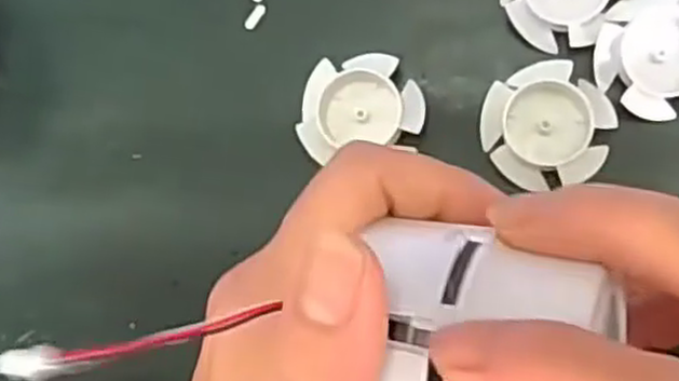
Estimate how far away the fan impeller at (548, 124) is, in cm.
25.7
